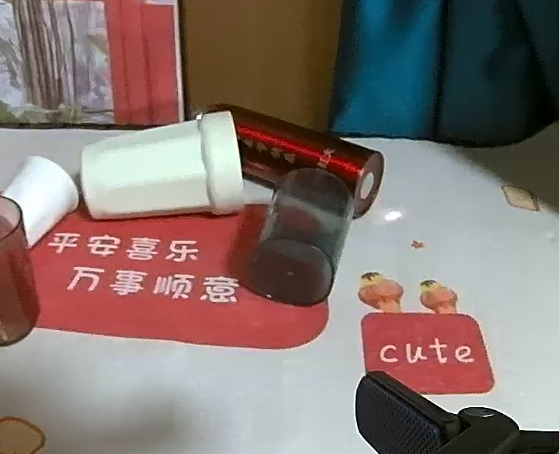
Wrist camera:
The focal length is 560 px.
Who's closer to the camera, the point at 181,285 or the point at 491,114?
point at 181,285
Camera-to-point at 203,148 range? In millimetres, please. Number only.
454
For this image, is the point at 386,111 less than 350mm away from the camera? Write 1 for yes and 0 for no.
0
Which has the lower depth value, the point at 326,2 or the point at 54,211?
point at 54,211
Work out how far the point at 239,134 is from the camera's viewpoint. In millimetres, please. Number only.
527
